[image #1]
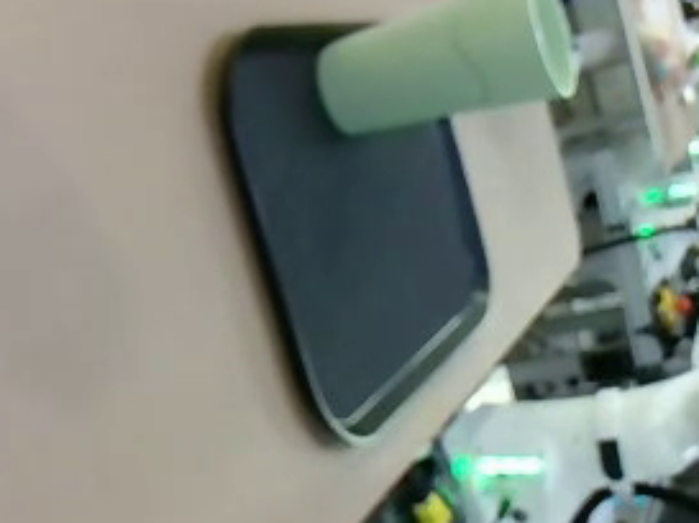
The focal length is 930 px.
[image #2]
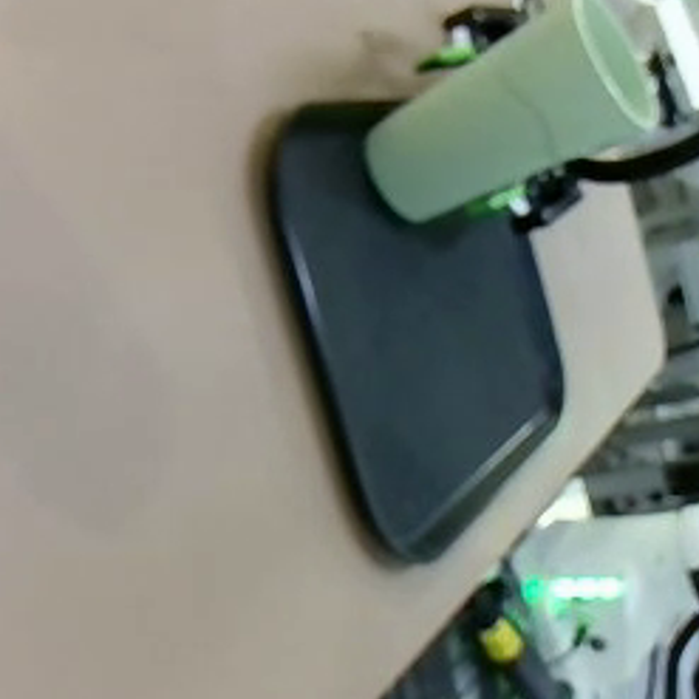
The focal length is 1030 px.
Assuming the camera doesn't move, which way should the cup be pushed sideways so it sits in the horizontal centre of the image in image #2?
left
